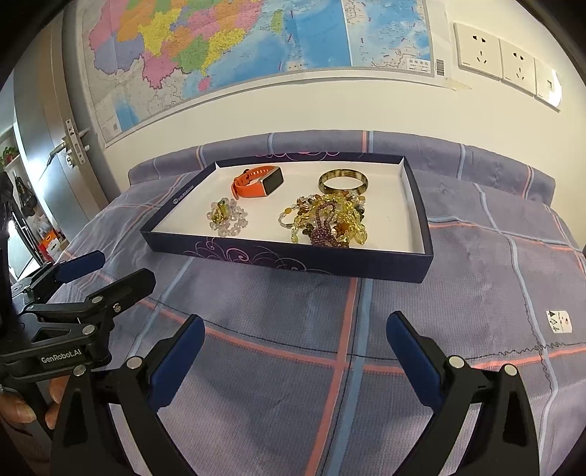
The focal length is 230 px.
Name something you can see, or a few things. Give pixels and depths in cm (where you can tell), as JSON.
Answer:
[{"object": "yellow charm", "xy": [218, 214], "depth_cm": 24.2}, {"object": "brown bangle", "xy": [342, 181]}, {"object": "dark blue box lid", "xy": [293, 258], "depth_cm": 17.4}, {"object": "orange smartwatch", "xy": [256, 182]}]

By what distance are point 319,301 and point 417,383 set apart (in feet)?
0.325

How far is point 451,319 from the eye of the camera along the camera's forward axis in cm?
12.7

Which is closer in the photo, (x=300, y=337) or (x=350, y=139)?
(x=300, y=337)

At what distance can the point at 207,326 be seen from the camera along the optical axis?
15.8 cm

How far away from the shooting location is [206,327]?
15.7 cm

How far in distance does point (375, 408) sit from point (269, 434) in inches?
2.45

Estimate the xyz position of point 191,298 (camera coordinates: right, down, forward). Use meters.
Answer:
(-0.090, 0.040, 0.180)

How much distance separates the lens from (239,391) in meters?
0.119

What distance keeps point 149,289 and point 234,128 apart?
1.226ft

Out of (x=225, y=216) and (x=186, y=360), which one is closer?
(x=186, y=360)

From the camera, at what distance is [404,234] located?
195 millimetres

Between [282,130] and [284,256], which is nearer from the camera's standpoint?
[284,256]

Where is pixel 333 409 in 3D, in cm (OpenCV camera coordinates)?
(2.2, 8.9, 10.4)

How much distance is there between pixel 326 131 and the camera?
33.6 centimetres

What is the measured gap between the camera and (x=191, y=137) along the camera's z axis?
419 mm

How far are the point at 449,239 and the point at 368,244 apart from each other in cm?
8.6

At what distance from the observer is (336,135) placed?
0.330 metres
